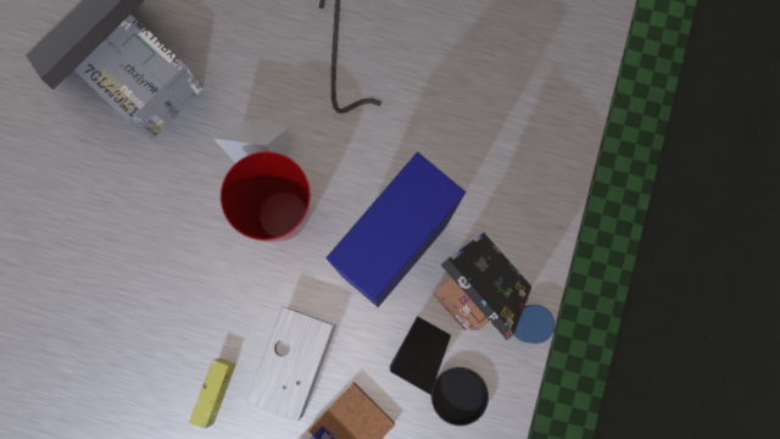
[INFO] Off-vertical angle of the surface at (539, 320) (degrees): 90
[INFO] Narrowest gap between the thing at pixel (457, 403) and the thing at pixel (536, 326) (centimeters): 5.7
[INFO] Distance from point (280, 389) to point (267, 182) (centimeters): 21.2
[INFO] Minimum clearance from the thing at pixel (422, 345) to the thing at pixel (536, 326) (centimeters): 6.4
